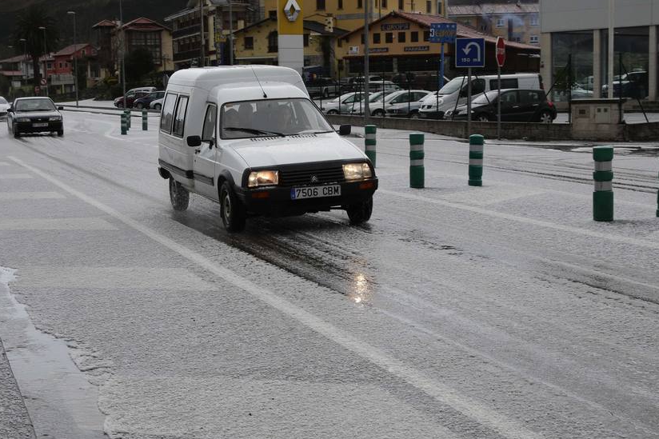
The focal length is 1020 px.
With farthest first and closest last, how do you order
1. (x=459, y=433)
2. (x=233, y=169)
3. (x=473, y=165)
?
(x=473, y=165) → (x=233, y=169) → (x=459, y=433)

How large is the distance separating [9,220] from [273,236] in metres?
4.06

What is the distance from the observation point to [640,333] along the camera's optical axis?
22.0 feet

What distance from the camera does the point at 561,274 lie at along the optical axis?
8.87 meters

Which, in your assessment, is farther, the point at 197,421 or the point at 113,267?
the point at 113,267

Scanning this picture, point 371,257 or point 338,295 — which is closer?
point 338,295

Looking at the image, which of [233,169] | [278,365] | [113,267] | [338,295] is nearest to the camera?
[278,365]

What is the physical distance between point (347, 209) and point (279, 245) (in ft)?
5.15

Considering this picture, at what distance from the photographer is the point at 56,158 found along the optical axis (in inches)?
979

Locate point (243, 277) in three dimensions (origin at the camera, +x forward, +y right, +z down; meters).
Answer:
(9.02, -0.76, 0.52)

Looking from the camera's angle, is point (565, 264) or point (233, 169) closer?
point (565, 264)

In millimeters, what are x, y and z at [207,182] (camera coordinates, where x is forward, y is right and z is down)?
(12577, -1511, -455)

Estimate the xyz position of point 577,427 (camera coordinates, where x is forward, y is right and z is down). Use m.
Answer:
(4.87, 1.18, 0.99)

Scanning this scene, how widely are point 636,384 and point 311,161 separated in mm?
6459

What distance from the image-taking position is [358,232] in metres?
11.7

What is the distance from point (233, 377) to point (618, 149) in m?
21.7

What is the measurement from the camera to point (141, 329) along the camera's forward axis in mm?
7108

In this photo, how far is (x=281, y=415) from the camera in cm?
514

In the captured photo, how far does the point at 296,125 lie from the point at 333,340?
634 cm

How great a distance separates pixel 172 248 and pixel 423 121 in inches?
1022

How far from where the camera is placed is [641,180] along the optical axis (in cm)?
1732

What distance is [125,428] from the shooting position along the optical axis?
4994 mm

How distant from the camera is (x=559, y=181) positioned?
17.4m
